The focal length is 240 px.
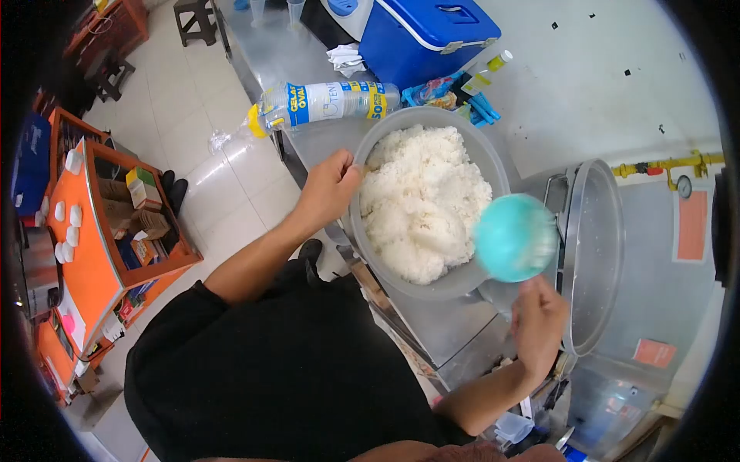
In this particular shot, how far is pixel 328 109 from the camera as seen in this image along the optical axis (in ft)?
1.576

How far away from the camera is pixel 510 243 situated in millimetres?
237

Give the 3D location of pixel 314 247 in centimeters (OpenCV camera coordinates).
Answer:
(-31.1, 10.1, 122.1)

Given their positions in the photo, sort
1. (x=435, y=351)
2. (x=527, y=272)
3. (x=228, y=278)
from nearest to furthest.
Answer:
1. (x=527, y=272)
2. (x=228, y=278)
3. (x=435, y=351)

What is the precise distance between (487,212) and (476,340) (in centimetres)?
67.6

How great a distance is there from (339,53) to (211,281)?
2.084 ft

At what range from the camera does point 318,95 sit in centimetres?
45.3

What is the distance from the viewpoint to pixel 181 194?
1113 millimetres

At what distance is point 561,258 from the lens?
0.309 m

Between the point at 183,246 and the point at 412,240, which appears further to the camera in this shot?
the point at 183,246

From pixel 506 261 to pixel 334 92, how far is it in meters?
0.475

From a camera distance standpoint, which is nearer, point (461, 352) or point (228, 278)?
point (228, 278)

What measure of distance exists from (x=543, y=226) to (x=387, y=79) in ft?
1.814

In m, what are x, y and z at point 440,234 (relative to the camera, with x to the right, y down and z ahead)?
(0.105, 0.010, 0.355)

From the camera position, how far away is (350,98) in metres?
0.488

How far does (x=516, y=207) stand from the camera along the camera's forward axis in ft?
0.761

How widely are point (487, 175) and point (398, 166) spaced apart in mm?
218

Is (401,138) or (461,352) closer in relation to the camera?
(401,138)

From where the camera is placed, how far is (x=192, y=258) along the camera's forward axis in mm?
1072

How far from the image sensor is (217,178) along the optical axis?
46.55 inches

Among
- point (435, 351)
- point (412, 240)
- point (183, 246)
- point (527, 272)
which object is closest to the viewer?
point (527, 272)

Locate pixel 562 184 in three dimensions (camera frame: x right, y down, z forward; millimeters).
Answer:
(341, -79, 318)

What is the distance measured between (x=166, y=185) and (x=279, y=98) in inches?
50.45
